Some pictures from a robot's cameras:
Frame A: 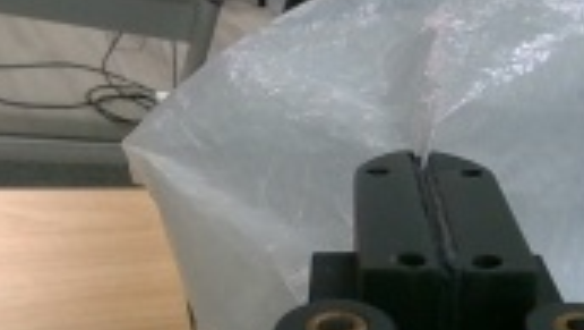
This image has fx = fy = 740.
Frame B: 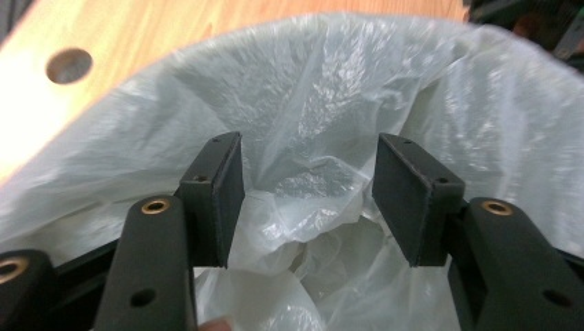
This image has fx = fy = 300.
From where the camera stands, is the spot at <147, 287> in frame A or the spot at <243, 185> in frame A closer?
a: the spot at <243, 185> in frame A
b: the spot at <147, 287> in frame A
a: the spot at <243, 185> in frame A
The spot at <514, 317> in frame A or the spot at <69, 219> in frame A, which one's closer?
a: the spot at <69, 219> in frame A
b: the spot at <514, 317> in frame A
b: the spot at <514, 317> in frame A
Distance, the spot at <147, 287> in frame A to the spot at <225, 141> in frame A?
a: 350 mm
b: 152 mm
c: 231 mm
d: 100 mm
a: 350 mm
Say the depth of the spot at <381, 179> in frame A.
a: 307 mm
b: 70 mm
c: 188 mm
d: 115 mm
d: 115 mm
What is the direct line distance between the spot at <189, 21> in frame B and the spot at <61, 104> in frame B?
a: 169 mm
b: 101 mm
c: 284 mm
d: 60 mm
a: 169 mm
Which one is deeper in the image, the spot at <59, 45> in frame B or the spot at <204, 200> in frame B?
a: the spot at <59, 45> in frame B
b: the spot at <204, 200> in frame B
a: the spot at <59, 45> in frame B
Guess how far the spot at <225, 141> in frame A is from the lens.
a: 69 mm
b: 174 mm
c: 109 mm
b: 174 mm
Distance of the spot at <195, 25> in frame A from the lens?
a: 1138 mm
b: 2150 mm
b: 2150 mm
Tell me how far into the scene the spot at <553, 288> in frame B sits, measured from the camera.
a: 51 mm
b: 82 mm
a: 51 mm
